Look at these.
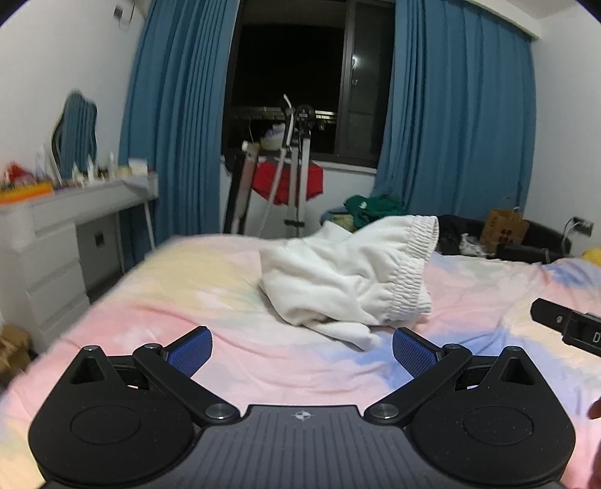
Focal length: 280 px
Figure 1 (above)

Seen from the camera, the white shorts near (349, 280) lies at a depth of 0.46 metres.
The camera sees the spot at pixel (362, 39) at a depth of 1.59 metres.
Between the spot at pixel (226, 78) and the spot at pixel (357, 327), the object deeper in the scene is the spot at pixel (226, 78).
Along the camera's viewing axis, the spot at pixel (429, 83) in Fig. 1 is 1.50 metres out.
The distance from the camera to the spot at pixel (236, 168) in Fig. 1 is 1.10 metres.
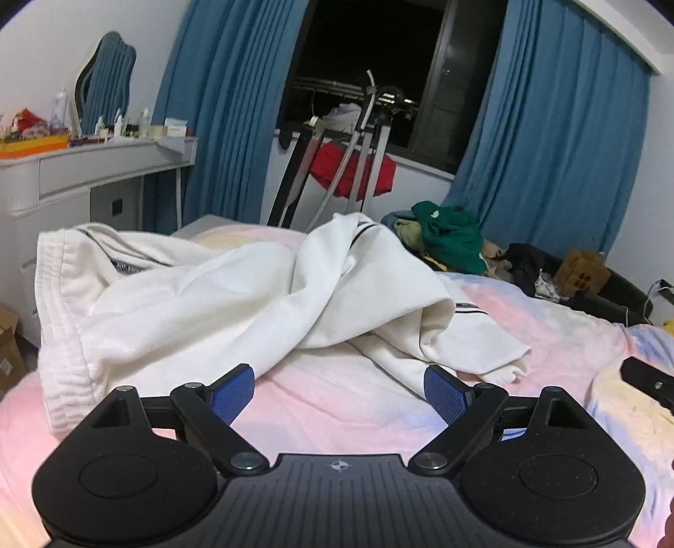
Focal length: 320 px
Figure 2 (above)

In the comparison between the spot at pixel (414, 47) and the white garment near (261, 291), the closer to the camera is the white garment near (261, 291).
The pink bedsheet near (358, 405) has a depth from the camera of 0.33 metres.
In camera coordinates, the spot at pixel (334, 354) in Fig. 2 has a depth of 0.40 metres.
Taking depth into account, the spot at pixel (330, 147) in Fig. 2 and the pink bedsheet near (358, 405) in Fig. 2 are 1.28 metres apart.
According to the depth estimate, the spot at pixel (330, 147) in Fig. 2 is 1.33 metres from the camera.
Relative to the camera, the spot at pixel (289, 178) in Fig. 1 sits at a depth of 1.47 metres.
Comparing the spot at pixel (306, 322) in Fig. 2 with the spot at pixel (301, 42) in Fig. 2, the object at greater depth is the spot at pixel (301, 42) in Fig. 2.
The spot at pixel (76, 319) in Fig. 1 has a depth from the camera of 1.00 metres.
